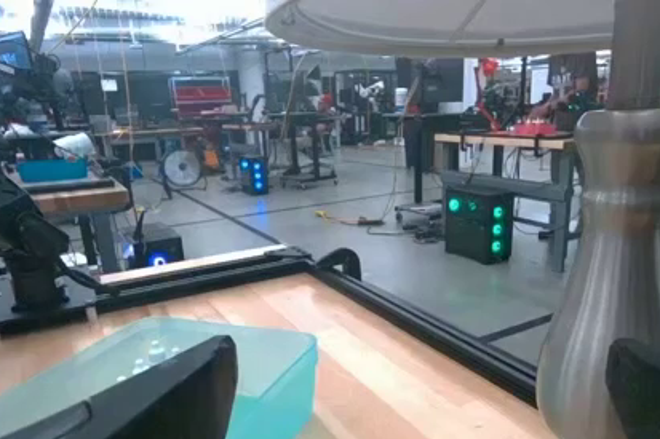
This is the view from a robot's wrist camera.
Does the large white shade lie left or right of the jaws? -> Left
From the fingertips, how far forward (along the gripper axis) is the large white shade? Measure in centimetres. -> 17.3 cm
